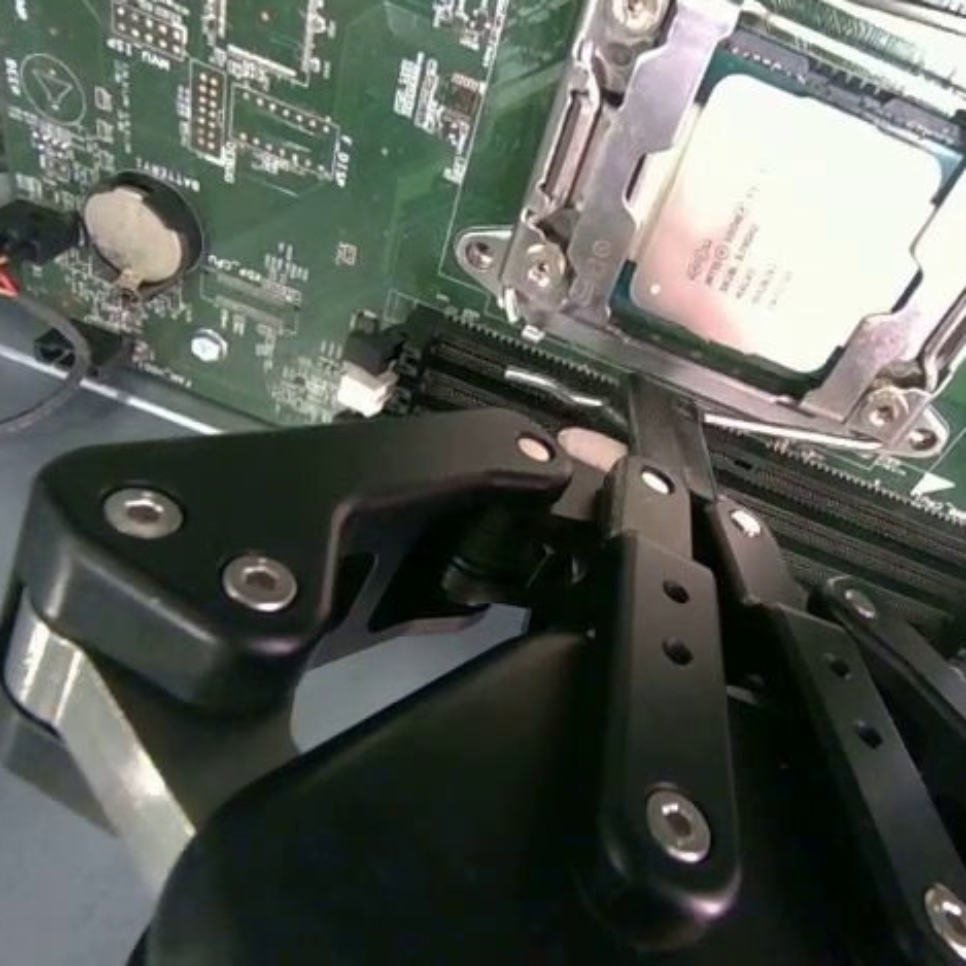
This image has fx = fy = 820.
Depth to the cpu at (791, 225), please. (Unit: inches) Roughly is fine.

Approximately 5 in.

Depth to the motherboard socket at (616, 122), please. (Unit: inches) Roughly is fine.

Approximately 5 in.

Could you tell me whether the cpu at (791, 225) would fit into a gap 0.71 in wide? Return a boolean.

False

